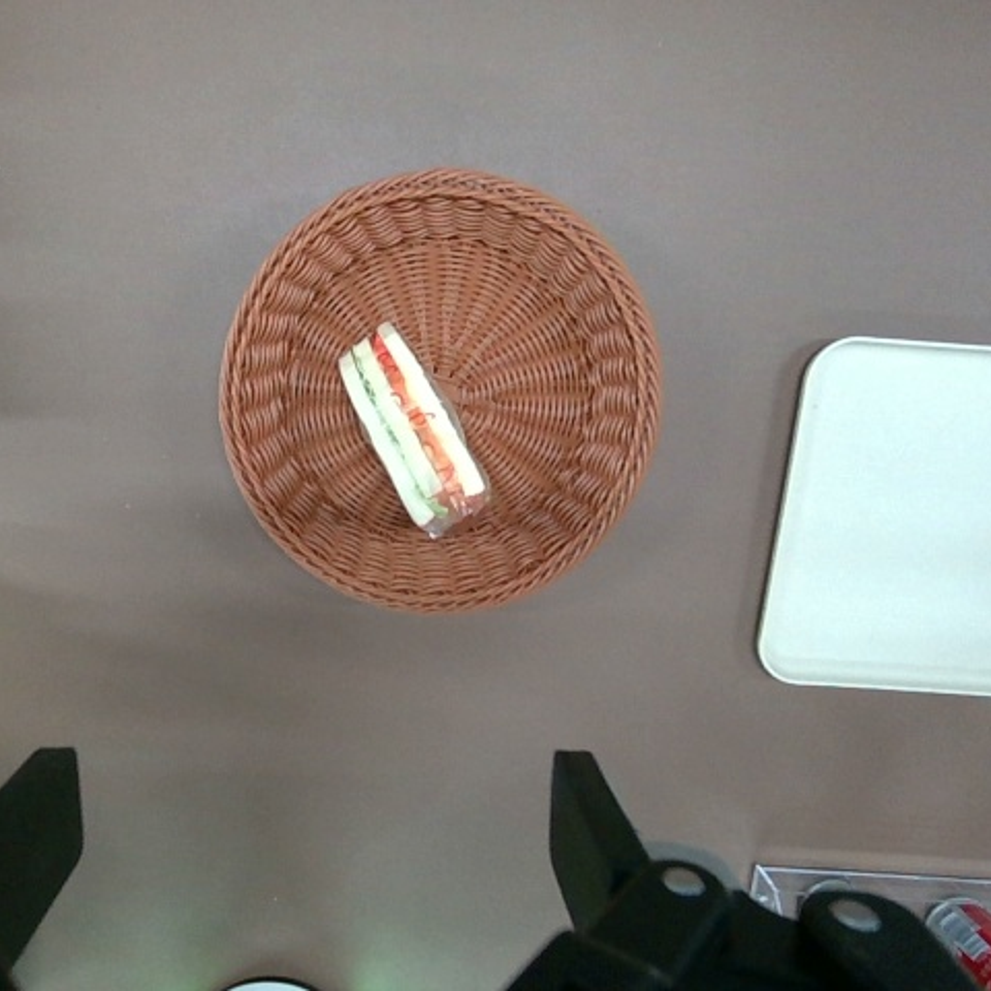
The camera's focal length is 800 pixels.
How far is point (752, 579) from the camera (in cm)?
61.3
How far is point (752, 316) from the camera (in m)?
0.572
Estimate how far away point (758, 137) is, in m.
0.546
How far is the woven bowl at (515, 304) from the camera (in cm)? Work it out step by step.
Physical size ≈ 29.2 cm
Opposite edges: (326, 582), (555, 201)
Size in pixels = sqrt((555 - 326)^2 + (582 - 201)^2) = 445 px
Distance from the camera = focal length * physical size / size in pixels = 800 * 29.2 / 445 = 52.5 cm
